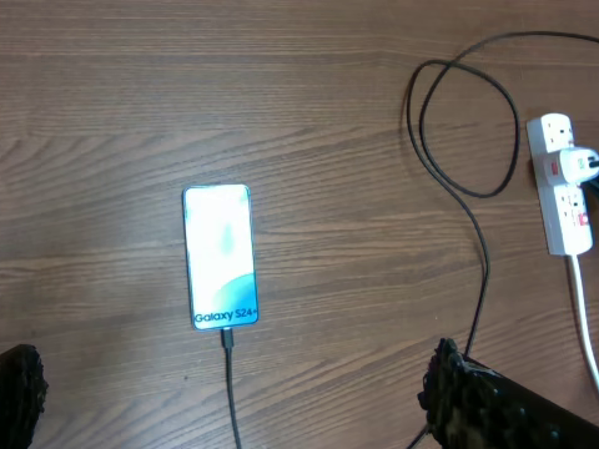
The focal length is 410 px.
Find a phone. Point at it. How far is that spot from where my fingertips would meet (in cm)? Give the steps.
Where the fingertips would meet: at (237, 368), depth ~ 9.5 cm
Phone: at (217, 205), depth ~ 45.6 cm
Ahead = object depth - fingertip depth = 45.6 - 9.5 = 36.1 cm
Right of the fingertips ~ -2.6 cm
Down from the fingertips ~ -5.6 cm
Total distance = sqrt(ahead**2 + right**2 + down**2) = sqrt(36.1**2 + (-2.6)**2 + (-5.6)**2) = 36.6 cm
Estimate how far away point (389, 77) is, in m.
0.545
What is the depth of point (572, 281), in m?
0.605
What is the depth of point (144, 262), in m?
0.437
